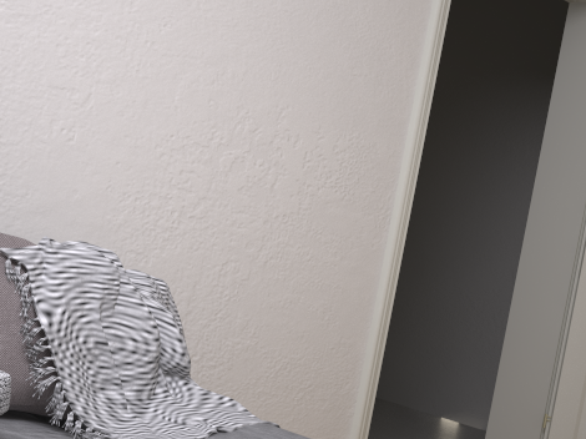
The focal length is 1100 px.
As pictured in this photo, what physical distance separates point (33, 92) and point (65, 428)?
99cm

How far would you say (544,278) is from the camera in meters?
4.74

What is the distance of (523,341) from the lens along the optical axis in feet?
15.6

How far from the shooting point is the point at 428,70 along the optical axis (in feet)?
12.6

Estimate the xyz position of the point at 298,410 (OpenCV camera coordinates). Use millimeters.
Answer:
(19, 633, 3621)

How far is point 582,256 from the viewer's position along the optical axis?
181 inches

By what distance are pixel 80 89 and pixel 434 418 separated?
4.75m

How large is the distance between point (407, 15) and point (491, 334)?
12.2 feet

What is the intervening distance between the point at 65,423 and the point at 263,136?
4.58ft

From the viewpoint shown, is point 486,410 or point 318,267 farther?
point 486,410

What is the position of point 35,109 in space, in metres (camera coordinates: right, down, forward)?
(-0.66, -0.28, 2.84)

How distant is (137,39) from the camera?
3034 millimetres

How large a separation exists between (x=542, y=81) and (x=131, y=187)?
459 cm

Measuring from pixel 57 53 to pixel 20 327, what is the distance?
0.87m

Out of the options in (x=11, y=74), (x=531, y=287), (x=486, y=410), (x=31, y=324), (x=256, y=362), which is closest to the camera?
(x=31, y=324)

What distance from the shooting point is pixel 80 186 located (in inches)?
116

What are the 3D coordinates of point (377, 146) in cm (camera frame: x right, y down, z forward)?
(28, -24, 374)

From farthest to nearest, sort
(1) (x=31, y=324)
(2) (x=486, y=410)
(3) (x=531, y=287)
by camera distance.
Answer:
(2) (x=486, y=410) > (3) (x=531, y=287) > (1) (x=31, y=324)

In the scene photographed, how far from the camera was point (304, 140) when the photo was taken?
3.51m

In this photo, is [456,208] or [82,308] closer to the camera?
[82,308]

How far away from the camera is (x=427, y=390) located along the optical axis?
7.38 metres

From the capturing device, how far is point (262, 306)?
136 inches
